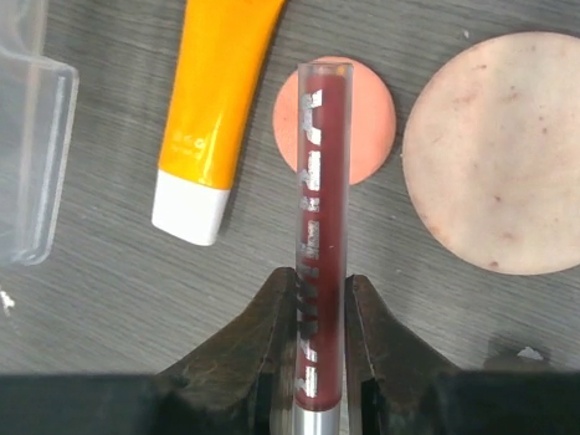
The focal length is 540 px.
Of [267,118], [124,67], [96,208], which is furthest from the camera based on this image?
[96,208]

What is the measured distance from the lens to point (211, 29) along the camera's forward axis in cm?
22.7

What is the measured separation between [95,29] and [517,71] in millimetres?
194

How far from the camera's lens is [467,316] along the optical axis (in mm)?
220

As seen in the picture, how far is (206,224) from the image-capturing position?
0.24 m

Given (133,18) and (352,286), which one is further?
(133,18)

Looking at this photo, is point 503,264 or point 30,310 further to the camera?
point 30,310

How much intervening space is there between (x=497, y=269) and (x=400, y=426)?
0.17 m

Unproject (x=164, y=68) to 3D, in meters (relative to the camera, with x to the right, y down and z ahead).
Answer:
(-0.057, -0.069, 0.254)

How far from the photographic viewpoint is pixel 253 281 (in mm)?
255

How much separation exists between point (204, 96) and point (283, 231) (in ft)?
0.22

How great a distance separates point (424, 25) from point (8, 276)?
26.0 cm

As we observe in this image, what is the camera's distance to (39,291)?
307mm

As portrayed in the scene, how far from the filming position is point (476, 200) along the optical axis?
19.9 centimetres

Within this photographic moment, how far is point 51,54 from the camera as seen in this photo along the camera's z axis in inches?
10.88

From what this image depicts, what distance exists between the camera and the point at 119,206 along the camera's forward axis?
277 mm

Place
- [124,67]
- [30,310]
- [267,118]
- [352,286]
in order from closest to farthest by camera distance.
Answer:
1. [352,286]
2. [267,118]
3. [124,67]
4. [30,310]

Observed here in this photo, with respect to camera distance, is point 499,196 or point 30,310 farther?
point 30,310

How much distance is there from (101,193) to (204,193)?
7.3 cm

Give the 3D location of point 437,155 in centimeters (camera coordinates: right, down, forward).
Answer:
(5.7, -2.3, 20.2)

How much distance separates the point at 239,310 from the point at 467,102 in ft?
0.47

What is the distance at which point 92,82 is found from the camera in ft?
0.89

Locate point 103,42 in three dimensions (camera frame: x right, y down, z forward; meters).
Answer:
(-0.088, -0.083, 0.264)
